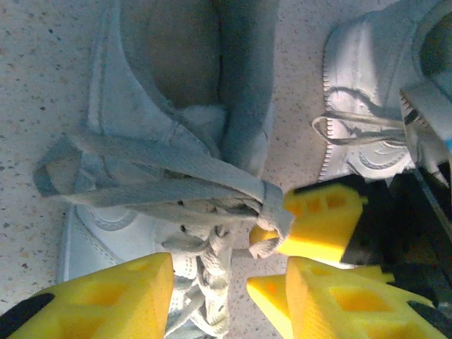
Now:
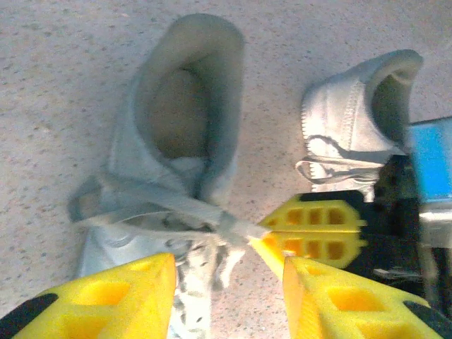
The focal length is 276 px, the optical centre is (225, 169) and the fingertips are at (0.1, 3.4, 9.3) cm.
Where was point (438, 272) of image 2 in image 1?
out of view
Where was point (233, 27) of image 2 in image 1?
out of view
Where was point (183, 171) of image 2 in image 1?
[199, 126]
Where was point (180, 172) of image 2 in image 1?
[195, 128]
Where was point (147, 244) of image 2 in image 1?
[153, 228]
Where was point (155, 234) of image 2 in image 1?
[164, 214]
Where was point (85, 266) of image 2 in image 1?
[69, 253]
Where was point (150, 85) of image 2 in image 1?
out of view
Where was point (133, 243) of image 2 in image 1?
[133, 226]
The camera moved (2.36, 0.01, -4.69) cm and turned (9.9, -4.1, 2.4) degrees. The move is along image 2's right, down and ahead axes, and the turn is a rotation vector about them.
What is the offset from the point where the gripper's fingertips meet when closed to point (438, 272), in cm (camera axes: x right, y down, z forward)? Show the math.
Same point in image 1: out of view, so can't triangulate
Depth ~ 13.3 cm
Right of the camera ~ 10.4 cm
Down from the camera ~ 5.1 cm
From the fingertips = (right, down, depth) - fingertips = (10.4, 5.1, 13.3) - (0.1, 3.4, 9.3) = (10.3, 1.7, 4.0) cm
Between the fingers? no
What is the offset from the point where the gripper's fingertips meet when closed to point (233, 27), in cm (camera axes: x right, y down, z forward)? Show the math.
Same point in image 1: out of view, so can't triangulate
Depth ~ 15.7 cm
Right of the camera = (x - centre x) * depth / focal length = (233 - 225) * 15.7 / 276 = 0.5 cm
Down from the camera = (y - centre y) * depth / focal length = (27 - 169) * 15.7 / 276 = -8.1 cm
From the fingertips = (right, down, depth) - fingertips = (0.5, -8.1, 15.7) - (0.1, 3.4, 9.3) = (0.4, -11.5, 6.4) cm
Between the fingers? no
